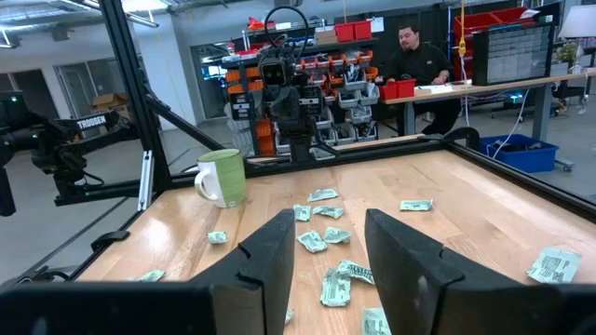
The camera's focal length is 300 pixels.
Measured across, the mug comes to 98 millimetres.
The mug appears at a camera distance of 569 millimetres.
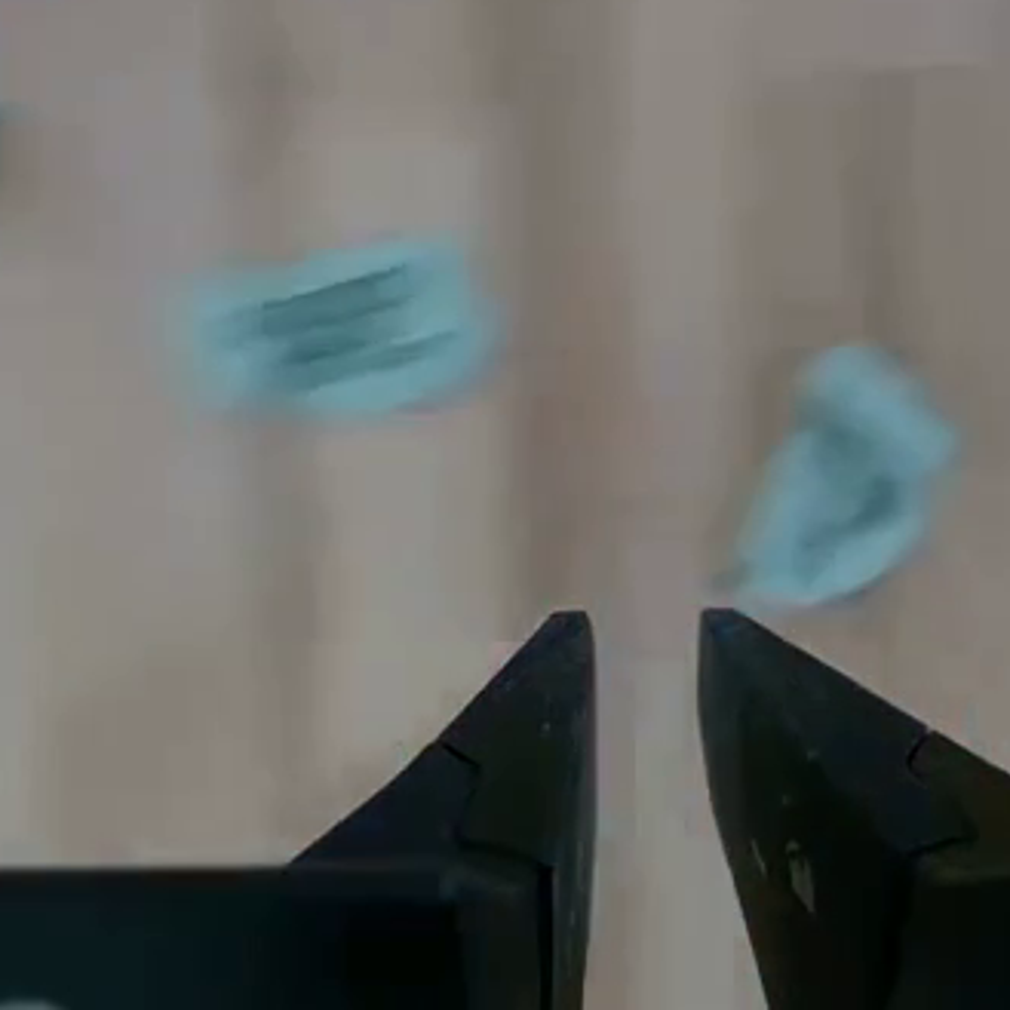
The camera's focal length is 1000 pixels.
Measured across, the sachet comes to 33 millimetres.
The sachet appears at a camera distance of 191 millimetres.
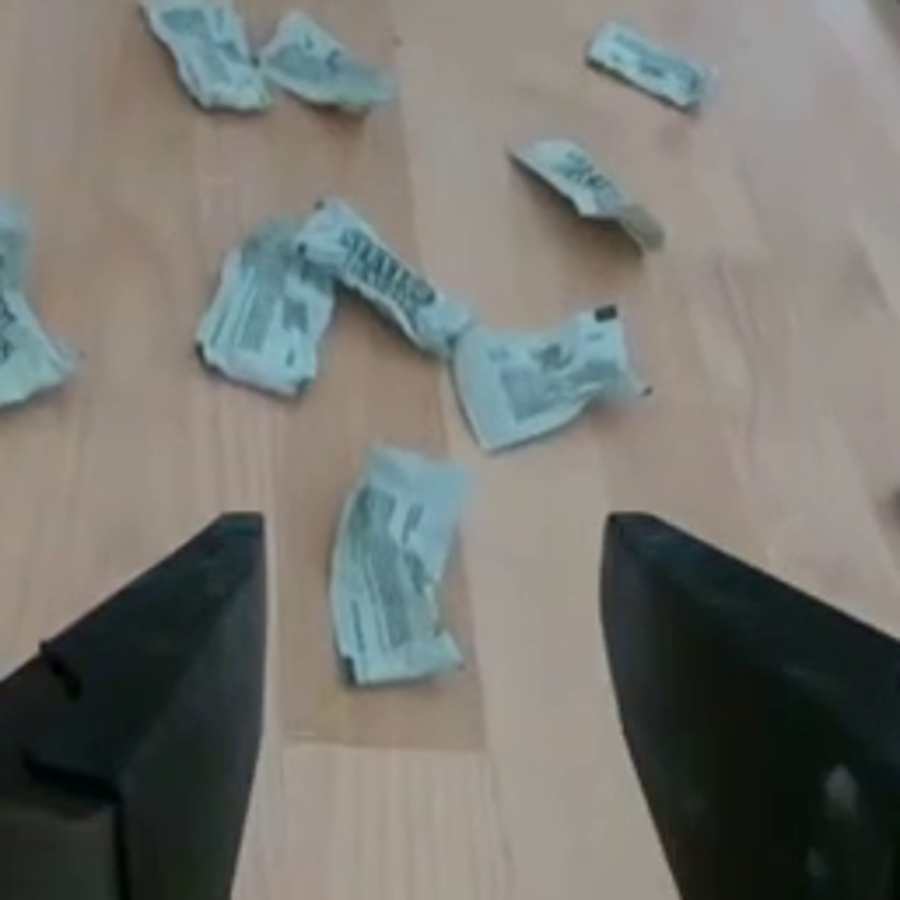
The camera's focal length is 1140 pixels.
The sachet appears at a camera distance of 258 millimetres.
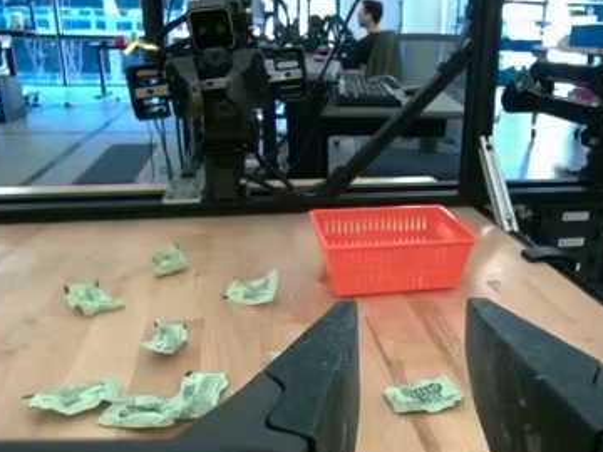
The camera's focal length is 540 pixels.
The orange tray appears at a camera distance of 514 millimetres.
